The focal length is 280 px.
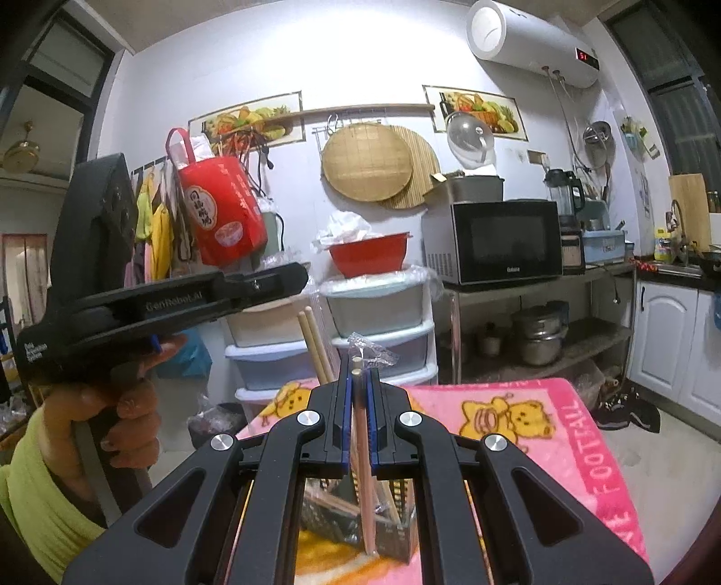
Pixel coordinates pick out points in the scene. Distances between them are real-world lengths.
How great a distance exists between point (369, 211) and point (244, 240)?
0.519 metres

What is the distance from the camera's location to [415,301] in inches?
33.19

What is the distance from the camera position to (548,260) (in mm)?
756

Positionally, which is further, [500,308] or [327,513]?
[500,308]

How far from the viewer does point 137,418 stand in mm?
99

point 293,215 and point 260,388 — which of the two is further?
point 293,215

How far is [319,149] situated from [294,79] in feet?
1.429

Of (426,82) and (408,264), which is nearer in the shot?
(408,264)

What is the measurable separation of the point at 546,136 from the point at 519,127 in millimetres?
211

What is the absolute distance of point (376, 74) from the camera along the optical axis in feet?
3.379

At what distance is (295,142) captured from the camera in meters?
1.056

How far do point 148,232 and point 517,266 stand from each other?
57.25 inches

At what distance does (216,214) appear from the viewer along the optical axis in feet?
2.736

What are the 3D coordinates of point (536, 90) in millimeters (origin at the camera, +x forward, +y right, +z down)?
(1074, 1112, -1280)

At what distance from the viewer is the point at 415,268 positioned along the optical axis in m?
0.828

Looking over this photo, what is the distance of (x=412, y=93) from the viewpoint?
1059mm

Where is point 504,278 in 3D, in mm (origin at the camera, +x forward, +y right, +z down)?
(793, 469, -56)
